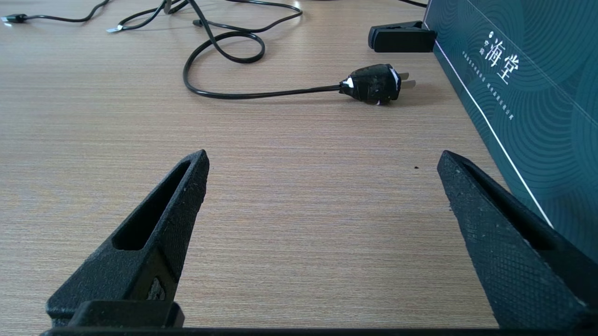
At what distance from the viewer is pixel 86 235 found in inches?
6.51

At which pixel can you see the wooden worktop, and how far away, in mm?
(289, 195), 178 mm

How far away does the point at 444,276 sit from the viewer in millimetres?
139

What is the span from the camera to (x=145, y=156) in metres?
0.208

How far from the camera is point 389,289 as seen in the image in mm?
137

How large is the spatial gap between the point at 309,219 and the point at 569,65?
143 millimetres

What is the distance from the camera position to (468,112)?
0.729 feet

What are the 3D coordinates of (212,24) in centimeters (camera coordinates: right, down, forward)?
(-10.7, -17.6, 36.4)

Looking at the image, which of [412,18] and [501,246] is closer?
[501,246]

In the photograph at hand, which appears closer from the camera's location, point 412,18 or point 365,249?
point 365,249

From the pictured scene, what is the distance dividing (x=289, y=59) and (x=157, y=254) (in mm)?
262

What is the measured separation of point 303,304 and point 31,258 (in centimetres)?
14.6

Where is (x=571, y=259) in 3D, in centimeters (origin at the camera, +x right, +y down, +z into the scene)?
(6.1, 2.0, 6.7)

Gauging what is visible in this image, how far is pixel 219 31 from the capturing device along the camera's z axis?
351mm

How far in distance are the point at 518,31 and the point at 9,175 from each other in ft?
1.094

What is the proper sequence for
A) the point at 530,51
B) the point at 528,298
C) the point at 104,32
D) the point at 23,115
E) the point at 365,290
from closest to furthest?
the point at 528,298
the point at 365,290
the point at 530,51
the point at 23,115
the point at 104,32

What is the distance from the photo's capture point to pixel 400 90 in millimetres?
249

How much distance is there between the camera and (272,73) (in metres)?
0.281
